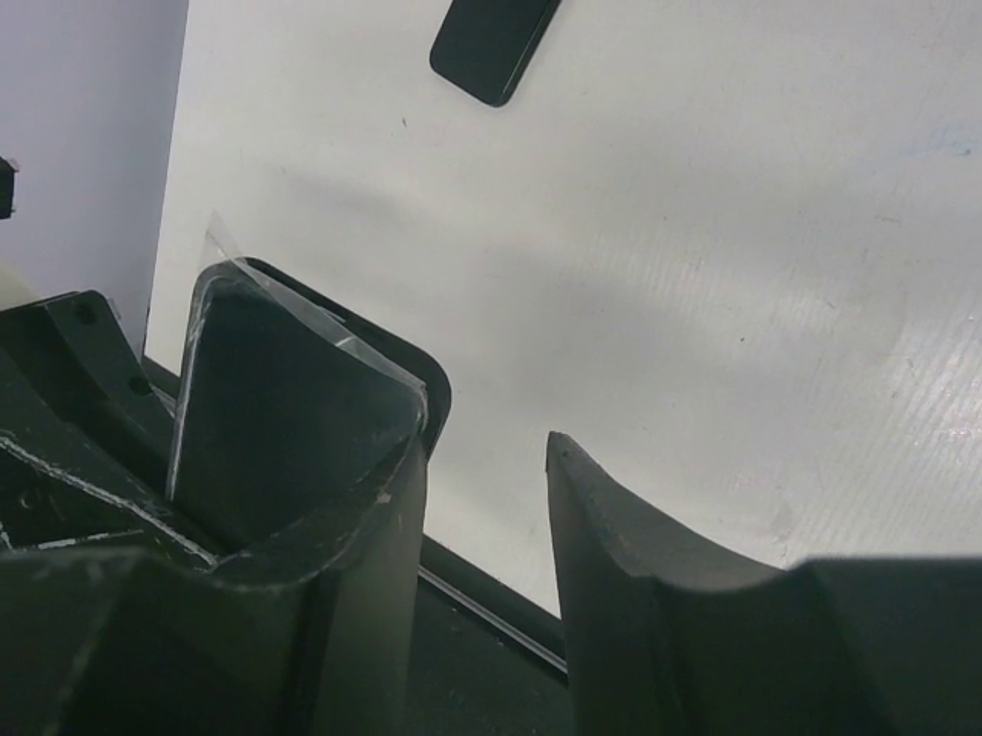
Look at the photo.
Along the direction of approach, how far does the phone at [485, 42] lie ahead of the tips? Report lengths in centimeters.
~30.8 cm

